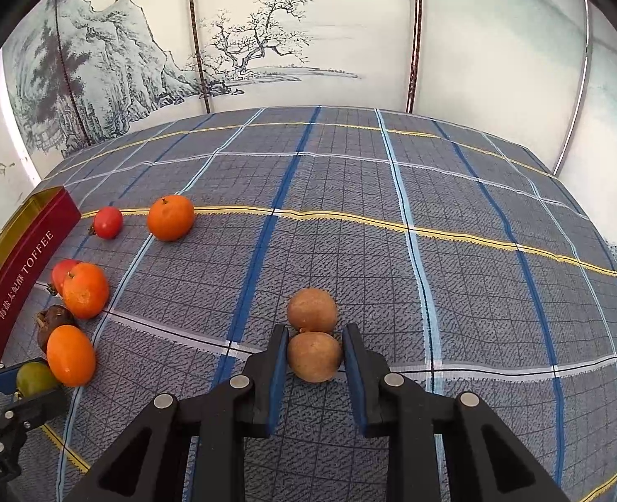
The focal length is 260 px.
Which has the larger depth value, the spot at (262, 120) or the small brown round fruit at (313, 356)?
the spot at (262, 120)

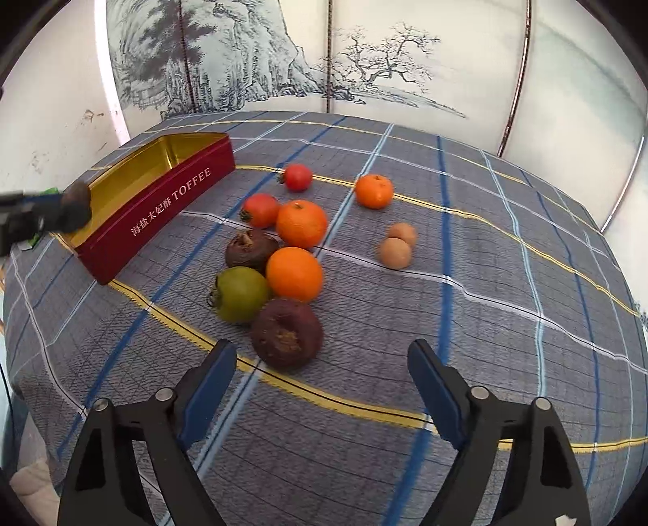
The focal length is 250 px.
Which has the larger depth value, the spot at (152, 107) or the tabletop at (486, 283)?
the spot at (152, 107)

